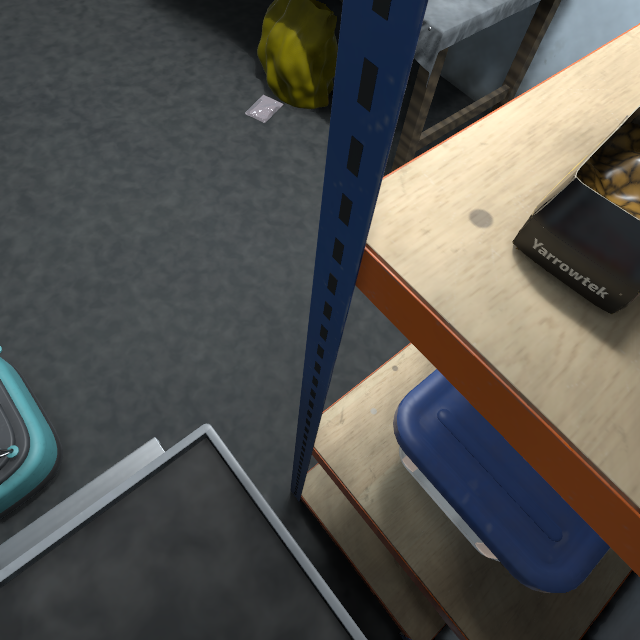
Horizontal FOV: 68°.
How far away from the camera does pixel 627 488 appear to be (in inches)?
8.58

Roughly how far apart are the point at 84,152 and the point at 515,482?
1.813 metres

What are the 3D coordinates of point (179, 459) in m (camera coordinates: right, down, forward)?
(-0.132, 0.131, 0.448)

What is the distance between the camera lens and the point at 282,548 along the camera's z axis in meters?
0.419

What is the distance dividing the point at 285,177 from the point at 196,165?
332mm

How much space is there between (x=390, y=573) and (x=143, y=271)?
3.696 feet

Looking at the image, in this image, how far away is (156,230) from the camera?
161.0 cm

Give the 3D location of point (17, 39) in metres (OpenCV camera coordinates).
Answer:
(-1.288, -1.194, 2.026)

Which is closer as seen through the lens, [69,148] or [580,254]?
[580,254]

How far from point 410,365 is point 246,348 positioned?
0.743 meters

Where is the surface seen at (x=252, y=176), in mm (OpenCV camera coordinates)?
(-249, -530, 1756)

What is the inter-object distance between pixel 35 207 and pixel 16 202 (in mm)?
70

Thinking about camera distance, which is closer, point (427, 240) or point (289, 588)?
point (427, 240)

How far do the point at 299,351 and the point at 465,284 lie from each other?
1.188 m

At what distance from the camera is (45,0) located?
216.8cm

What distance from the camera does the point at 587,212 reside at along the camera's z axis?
236mm

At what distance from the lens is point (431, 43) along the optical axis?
124.6 centimetres

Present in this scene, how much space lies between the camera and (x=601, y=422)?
0.761 feet

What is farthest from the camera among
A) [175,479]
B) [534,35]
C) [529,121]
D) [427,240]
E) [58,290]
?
[534,35]

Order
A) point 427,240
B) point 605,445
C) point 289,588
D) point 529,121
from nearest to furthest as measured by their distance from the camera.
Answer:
point 605,445
point 427,240
point 529,121
point 289,588

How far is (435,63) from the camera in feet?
4.385

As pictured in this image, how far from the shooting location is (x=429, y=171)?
11.96 inches

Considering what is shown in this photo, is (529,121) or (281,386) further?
(281,386)
